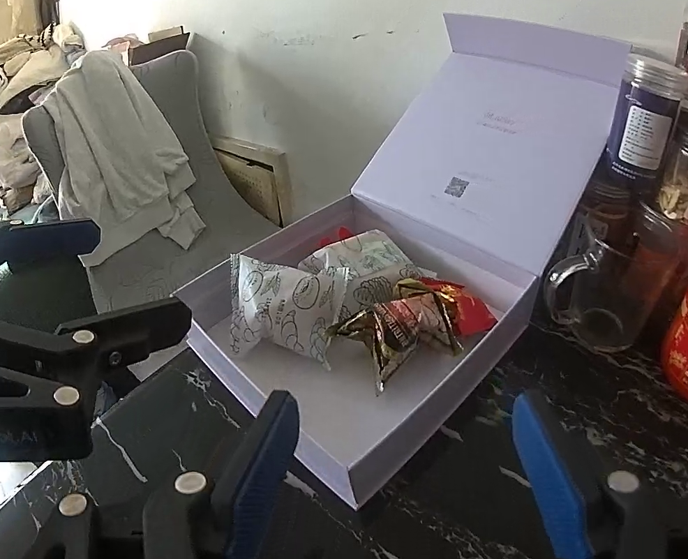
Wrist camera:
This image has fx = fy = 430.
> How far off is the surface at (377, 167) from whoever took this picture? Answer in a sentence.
I'd estimate 447 mm.
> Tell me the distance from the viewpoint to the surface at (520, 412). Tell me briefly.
103 mm or so.
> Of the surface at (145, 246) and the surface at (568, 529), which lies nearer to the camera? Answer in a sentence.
That's the surface at (568, 529).
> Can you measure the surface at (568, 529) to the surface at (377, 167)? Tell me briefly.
~419 mm
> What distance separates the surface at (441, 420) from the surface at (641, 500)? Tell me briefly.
~237 mm
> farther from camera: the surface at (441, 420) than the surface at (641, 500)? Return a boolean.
True
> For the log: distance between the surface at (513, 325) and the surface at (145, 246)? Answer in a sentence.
My estimate is 795 mm.
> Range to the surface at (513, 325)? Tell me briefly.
Depth: 320 mm.
